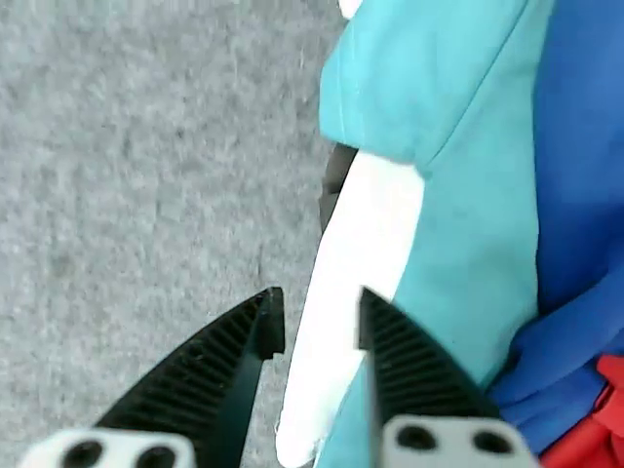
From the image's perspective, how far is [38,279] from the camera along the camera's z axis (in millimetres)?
200

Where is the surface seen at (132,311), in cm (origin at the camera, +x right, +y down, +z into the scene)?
(-7.8, 3.8, 20.6)

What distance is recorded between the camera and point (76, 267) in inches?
7.82

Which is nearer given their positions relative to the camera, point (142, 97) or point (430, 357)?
point (430, 357)

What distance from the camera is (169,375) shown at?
0.092 metres

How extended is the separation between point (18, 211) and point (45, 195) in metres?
0.014

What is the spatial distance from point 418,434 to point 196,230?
141 mm

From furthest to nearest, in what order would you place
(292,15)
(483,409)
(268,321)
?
1. (292,15)
2. (268,321)
3. (483,409)

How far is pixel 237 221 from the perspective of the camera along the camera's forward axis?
0.194 meters

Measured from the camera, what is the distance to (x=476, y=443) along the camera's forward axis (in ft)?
0.241

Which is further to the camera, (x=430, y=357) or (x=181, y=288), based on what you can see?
(x=181, y=288)

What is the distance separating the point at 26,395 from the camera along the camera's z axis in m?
0.217

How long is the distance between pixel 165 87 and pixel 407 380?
0.145 metres

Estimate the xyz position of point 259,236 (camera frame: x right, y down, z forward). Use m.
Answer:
(-0.018, 0.003, 0.196)

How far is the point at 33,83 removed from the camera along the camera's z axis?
177 mm

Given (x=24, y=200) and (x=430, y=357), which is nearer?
(x=430, y=357)

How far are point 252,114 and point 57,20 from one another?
8.2cm

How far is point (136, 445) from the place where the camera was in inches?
2.85

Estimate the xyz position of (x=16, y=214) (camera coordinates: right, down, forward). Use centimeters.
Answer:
(-12.2, -0.6, 19.2)

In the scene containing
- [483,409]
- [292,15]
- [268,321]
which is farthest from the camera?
[292,15]

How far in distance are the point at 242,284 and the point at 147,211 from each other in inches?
2.06

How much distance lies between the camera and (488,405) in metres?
0.085

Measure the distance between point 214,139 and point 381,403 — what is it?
5.18 inches
